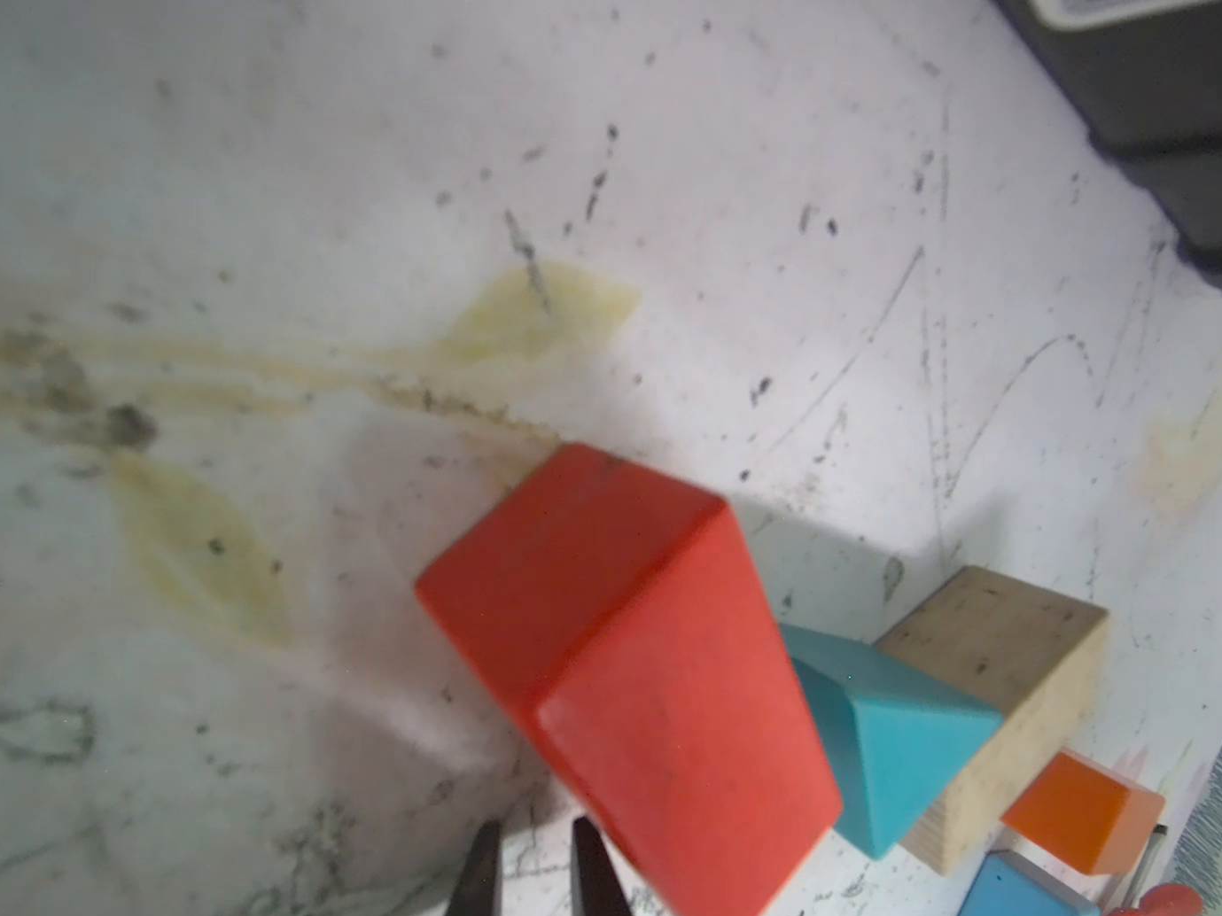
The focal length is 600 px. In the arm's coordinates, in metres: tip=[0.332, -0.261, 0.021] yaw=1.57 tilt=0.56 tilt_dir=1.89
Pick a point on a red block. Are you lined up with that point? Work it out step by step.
Red block: at (688, 725)
Where the gripper would land: (524, 834)
Offset right in the picture: about 0.003 m
Offset up in the picture: about 0.037 m
Picture right, in the arm's axes = (cos(yaw), sin(yaw)) = (cos(1.57), sin(1.57)) = (0.001, 1.000)
Picture up, in the arm's axes = (-sin(yaw), cos(yaw)) = (-1.000, 0.001)
Move = offset right * picture right + offset up * picture up = 0.003 * (0.001, 1.000) + 0.037 * (-1.000, 0.001) = (-0.037, 0.003) m
Target = tip + move = (0.332, -0.261) + (-0.037, 0.003) = (0.295, -0.258) m
Distance to move = sqrt((-0.037)^2 + 0.003^2) = 0.037 m
Lined up (within 0.02 m)? 0.037 >= 0.02, so no
